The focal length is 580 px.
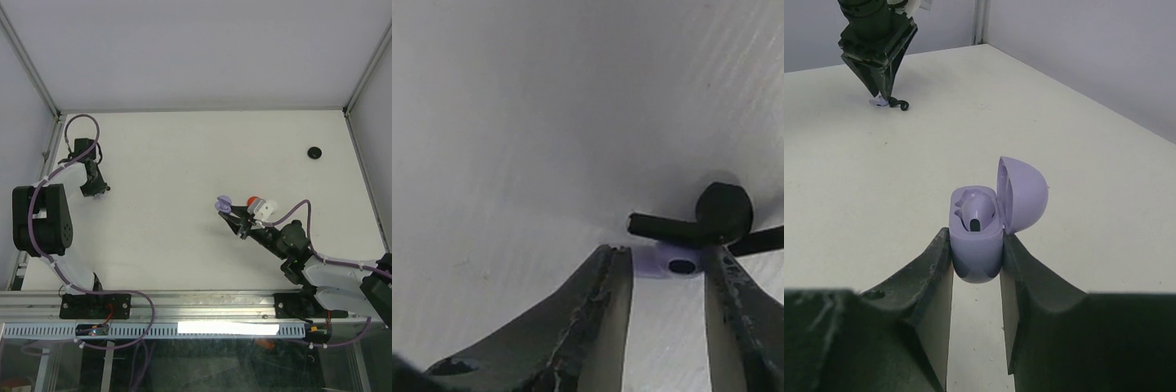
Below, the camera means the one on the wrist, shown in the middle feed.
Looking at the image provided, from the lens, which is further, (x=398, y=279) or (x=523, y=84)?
(x=398, y=279)

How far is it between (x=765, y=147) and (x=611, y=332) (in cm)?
6.7

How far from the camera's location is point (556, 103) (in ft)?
0.492

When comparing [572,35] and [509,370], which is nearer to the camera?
[509,370]

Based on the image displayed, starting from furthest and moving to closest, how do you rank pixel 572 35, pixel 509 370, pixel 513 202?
pixel 513 202, pixel 572 35, pixel 509 370

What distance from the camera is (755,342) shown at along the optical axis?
8.1 centimetres

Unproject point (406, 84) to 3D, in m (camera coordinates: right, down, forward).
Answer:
(-0.046, -0.029, 0.156)

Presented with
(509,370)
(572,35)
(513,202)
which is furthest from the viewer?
(513,202)

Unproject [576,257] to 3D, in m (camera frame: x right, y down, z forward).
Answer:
(-0.003, 0.017, 0.166)

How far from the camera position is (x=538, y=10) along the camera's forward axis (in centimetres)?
14.2

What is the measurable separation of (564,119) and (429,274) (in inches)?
2.54

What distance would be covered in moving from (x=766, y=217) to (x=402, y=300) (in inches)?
4.37

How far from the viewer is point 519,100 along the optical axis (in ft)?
0.497

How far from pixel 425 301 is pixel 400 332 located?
0.015 m

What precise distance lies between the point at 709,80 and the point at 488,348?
0.286ft

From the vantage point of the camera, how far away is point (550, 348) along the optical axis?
0.083 m

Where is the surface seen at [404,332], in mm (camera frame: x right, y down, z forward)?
(-56, 42, 188)

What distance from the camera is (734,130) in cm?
14.4

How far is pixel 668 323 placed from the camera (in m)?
0.170

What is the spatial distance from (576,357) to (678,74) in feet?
0.276

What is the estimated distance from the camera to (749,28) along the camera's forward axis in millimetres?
134

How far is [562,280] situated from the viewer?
6.70 inches

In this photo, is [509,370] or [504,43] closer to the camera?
[509,370]
